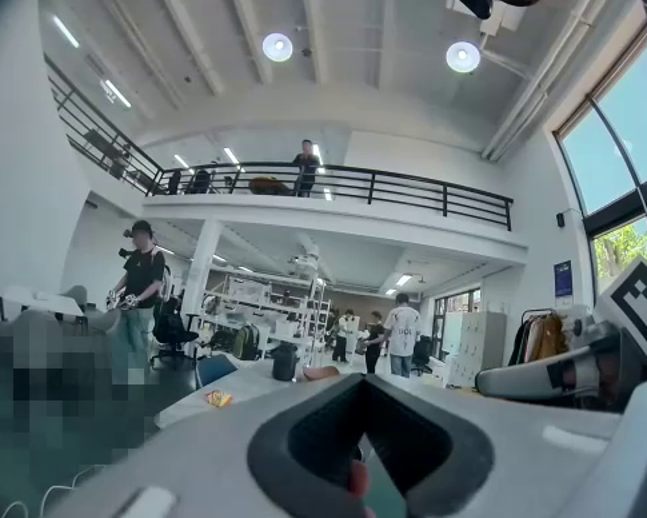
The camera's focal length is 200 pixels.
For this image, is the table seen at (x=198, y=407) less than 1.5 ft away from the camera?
no

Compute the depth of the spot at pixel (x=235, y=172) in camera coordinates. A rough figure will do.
12 ft

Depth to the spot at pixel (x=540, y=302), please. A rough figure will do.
6 ft

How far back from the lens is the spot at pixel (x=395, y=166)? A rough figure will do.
11 ft

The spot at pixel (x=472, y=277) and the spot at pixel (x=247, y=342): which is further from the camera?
the spot at pixel (x=472, y=277)

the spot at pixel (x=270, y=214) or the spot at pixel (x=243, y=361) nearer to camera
the spot at pixel (x=243, y=361)

